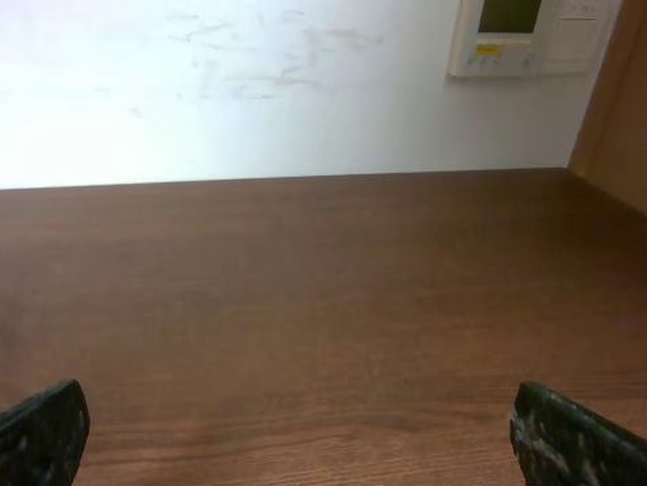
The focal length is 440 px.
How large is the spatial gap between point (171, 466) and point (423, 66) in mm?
563

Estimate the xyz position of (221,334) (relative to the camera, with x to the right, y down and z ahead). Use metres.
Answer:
(-0.084, 0.075, 0.357)

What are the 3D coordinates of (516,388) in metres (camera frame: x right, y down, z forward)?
(0.143, 0.107, 0.330)

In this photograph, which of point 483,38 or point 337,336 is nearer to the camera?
point 337,336

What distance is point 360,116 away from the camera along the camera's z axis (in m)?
0.624

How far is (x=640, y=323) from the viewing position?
40.7 cm

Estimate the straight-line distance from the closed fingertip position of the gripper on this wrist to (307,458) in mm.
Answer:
200

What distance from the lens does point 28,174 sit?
559 mm

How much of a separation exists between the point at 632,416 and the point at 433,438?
14.8cm

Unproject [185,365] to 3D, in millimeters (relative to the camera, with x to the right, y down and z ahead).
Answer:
(-105, 92, 326)

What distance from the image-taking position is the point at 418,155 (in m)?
0.679

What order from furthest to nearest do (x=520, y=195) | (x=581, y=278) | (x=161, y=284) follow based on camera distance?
(x=520, y=195)
(x=581, y=278)
(x=161, y=284)

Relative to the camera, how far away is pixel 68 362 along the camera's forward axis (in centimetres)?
31.8

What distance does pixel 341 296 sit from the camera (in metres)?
0.412

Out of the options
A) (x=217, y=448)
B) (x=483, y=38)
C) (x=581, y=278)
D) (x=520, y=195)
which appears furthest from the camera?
(x=520, y=195)

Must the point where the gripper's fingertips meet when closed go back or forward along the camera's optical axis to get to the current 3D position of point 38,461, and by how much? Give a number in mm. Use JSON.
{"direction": "back", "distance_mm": 19}

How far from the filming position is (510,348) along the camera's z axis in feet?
1.203

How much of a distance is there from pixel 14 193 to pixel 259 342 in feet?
1.407

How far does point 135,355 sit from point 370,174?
44.7 centimetres

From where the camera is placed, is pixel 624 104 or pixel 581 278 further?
pixel 624 104

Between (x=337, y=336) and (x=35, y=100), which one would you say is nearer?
(x=337, y=336)

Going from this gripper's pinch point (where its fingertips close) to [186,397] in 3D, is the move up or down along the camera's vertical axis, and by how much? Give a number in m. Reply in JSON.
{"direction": "down", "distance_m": 0.073}

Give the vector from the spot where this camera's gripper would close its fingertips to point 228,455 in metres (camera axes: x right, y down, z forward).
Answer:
(-0.053, 0.096, 0.171)

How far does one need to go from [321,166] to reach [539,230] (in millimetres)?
303

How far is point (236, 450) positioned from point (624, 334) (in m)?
0.343

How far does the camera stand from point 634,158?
0.640m

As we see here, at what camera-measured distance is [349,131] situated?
63.1cm
